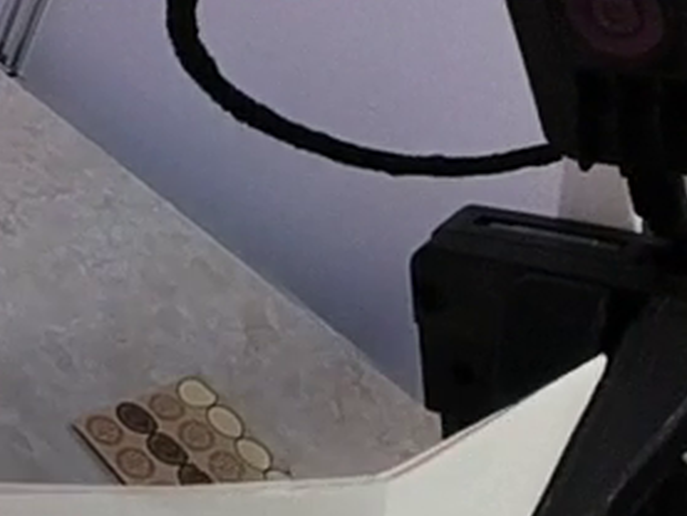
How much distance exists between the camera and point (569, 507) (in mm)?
126

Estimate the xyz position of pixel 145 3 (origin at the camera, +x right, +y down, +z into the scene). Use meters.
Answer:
(-0.189, -0.250, 0.817)

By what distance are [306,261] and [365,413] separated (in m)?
0.197

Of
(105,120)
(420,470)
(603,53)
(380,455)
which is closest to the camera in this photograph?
(420,470)

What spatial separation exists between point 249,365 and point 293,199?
21.6cm

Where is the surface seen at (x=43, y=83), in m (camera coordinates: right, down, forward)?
(-0.316, -0.192, 0.888)

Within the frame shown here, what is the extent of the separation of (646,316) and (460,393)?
0.046 metres

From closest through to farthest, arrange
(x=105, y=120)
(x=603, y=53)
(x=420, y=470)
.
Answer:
(x=420, y=470)
(x=603, y=53)
(x=105, y=120)

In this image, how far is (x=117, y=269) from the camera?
63.6 centimetres

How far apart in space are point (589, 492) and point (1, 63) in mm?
886

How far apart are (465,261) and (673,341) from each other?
0.147 ft

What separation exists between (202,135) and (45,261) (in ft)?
0.872

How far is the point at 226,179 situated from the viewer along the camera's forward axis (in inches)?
32.47

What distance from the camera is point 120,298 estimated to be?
60.9 centimetres

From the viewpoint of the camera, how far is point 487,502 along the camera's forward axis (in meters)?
0.112

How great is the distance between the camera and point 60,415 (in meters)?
0.487

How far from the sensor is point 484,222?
186 millimetres

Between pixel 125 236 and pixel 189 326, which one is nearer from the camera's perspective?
pixel 189 326

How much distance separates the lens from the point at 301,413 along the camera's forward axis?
613 mm

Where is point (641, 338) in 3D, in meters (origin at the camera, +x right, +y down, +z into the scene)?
(0.050, 0.013, 0.142)

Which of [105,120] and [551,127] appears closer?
[551,127]

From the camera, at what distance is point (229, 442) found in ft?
1.782

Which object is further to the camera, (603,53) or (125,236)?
(125,236)
